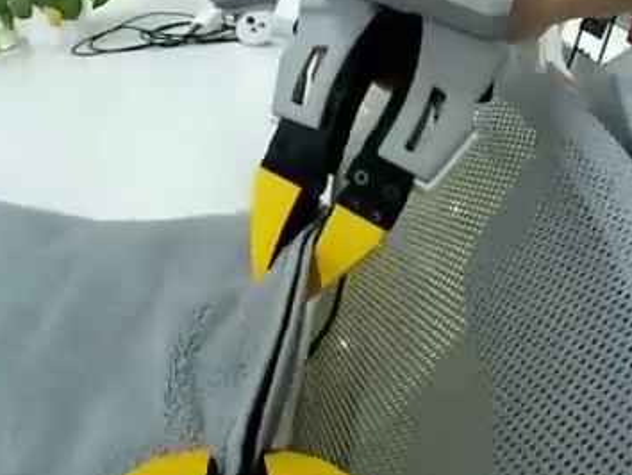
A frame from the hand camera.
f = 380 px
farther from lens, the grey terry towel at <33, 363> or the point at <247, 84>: The point at <247, 84>
